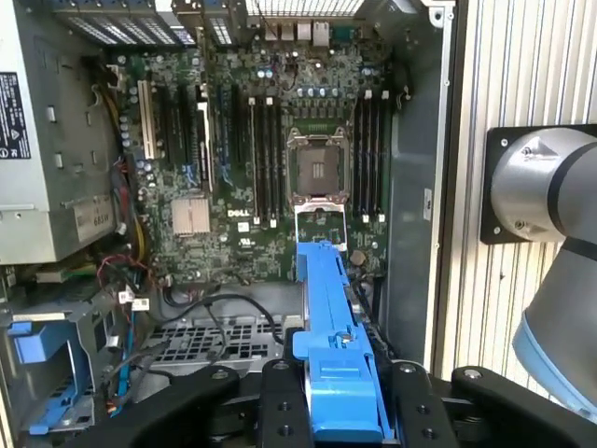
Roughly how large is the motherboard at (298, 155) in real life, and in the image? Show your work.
True size ≈ 31.0 cm
Edge pixels: (135, 169), (388, 148)
Apparent size = √((388 − 135)² + (169 − 148)²) = 254 px
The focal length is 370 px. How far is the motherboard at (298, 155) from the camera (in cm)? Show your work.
Depth = focal length × true size ÷ apparent size = 370 × 31.0 ÷ 254 = 45.2 cm
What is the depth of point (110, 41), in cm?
38.4
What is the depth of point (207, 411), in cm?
10.0
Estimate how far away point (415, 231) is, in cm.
39.8
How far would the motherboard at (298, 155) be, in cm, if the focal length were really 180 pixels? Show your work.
Depth = focal length × true size ÷ apparent size = 180 × 31.0 ÷ 254 = 22.0 cm
